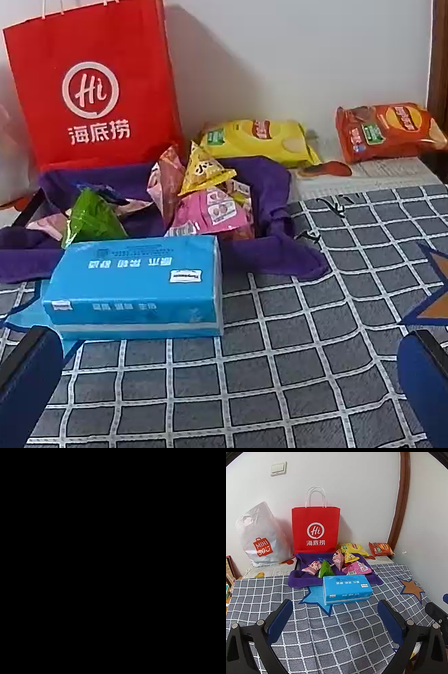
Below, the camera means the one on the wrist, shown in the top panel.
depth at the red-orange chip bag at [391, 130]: 62.4 cm
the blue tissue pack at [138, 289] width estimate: 9.2 cm
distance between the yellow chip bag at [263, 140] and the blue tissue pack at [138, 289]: 35.4 cm
